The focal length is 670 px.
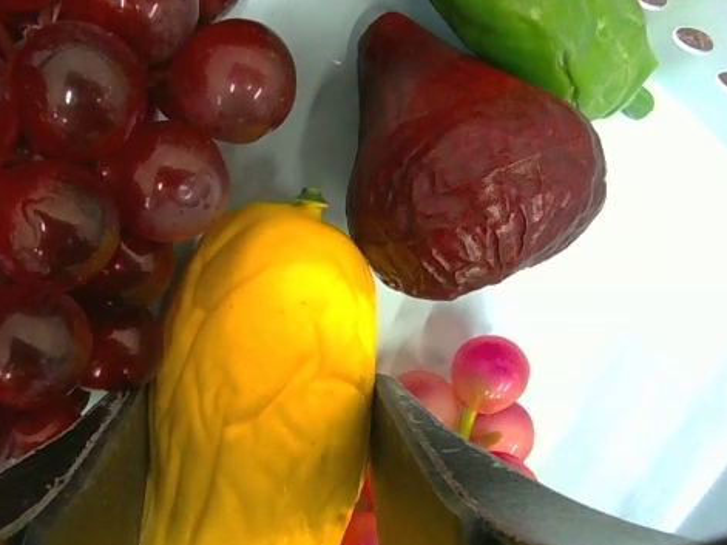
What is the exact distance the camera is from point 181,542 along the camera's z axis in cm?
10.1

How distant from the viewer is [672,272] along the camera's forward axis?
192mm

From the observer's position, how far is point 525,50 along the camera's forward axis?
13.5 cm

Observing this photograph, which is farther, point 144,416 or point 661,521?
point 661,521

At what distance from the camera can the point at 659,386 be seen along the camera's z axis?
198 millimetres

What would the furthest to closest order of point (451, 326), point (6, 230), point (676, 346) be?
point (676, 346), point (451, 326), point (6, 230)

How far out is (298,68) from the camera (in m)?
0.152

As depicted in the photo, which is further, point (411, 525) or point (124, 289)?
point (124, 289)

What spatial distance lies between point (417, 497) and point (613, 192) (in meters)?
0.124

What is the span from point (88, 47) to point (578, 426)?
6.25 inches

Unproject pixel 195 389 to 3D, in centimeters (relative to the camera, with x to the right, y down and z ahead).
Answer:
(-2.8, 2.0, 10.7)

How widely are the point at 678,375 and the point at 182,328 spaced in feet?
0.488

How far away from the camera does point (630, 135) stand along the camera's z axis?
0.181 metres

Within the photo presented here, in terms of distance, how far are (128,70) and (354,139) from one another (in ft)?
0.224

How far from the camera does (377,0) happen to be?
15.5cm

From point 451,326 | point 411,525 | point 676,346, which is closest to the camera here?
point 411,525

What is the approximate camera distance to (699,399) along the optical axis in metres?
0.203

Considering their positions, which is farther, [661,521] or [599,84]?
[661,521]

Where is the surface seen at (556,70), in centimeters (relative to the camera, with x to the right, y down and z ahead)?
(3.6, -3.9, 13.8)

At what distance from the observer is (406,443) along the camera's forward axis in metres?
0.094

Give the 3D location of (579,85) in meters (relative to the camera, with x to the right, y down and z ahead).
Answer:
(0.042, -0.037, 0.142)

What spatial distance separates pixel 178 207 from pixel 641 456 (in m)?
0.158

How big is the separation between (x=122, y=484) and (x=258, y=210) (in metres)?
0.055
